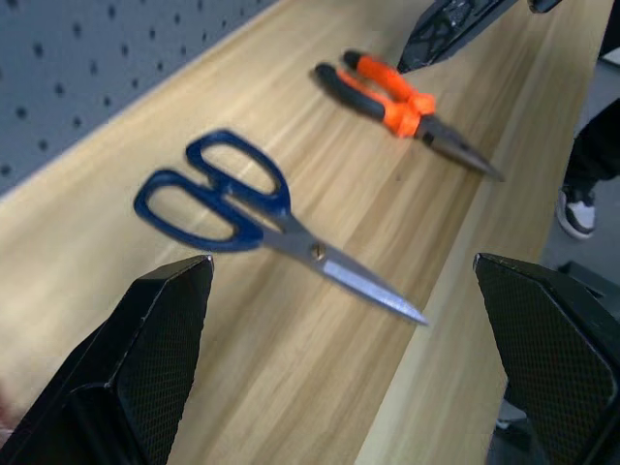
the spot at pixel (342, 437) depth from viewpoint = 0.159 m
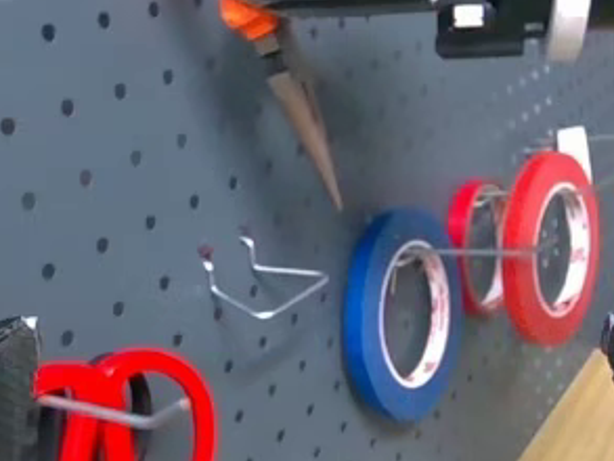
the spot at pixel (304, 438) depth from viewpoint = 0.384 m
